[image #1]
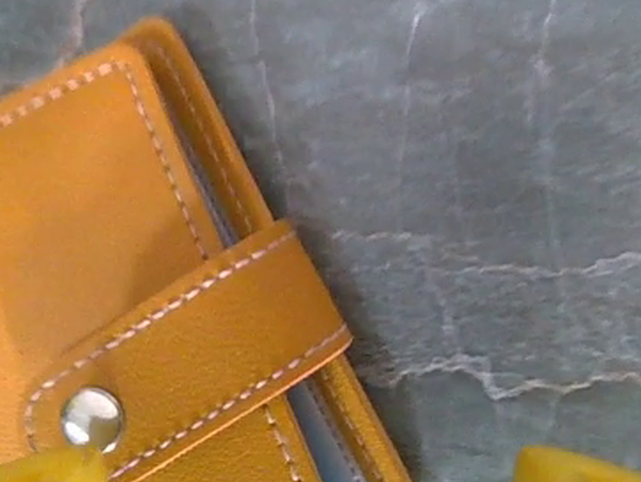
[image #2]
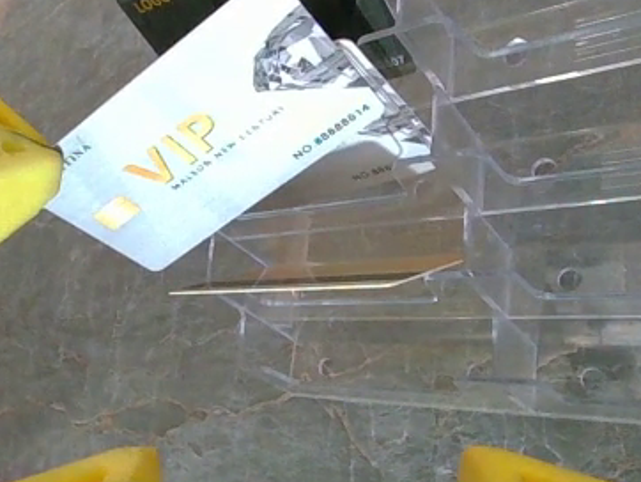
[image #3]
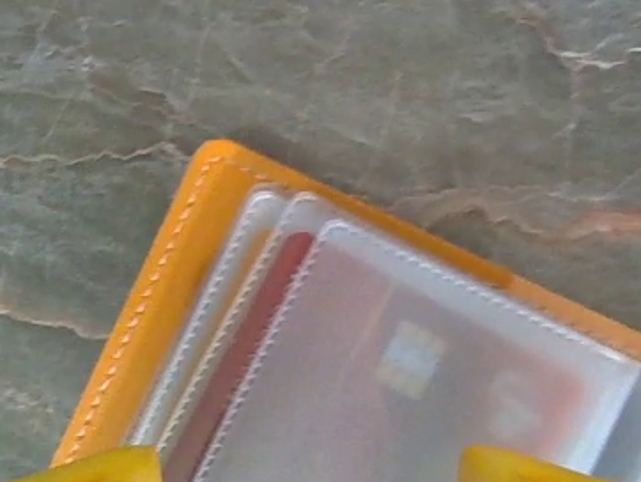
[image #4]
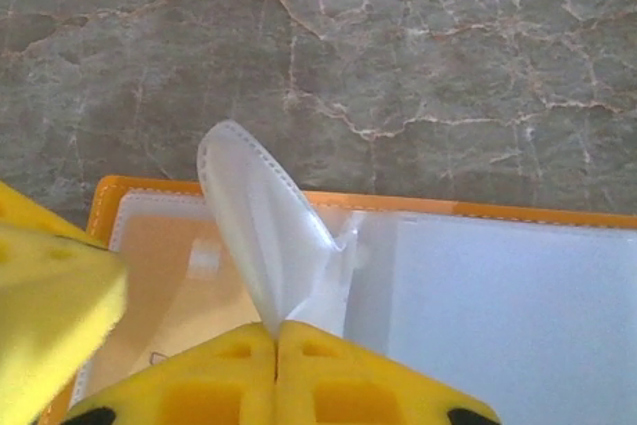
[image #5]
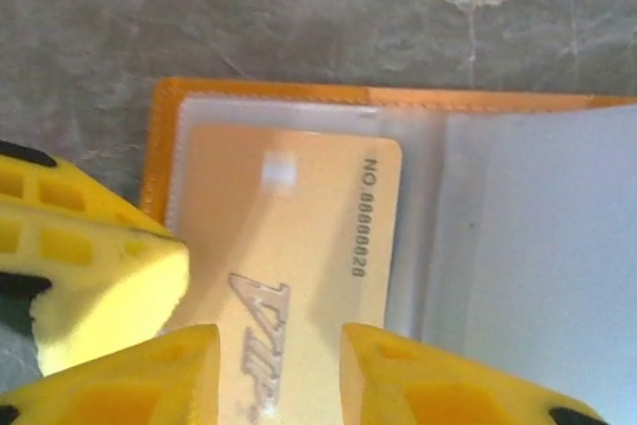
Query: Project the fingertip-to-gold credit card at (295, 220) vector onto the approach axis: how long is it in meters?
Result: 0.033m
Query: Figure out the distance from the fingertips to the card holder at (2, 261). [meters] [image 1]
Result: 0.059m
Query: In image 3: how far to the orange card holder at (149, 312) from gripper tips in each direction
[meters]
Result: left by 0.028m, up by 0.005m, forward by 0.033m
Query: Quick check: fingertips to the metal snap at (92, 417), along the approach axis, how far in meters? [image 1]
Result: 0.009m
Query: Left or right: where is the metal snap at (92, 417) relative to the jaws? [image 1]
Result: left
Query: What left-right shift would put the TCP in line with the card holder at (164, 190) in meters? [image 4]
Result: left by 0.034m
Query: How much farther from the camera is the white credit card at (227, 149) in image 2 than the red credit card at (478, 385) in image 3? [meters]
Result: 0.071m
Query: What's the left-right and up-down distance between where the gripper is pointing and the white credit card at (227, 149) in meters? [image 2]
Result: left by 0.022m, up by 0.008m
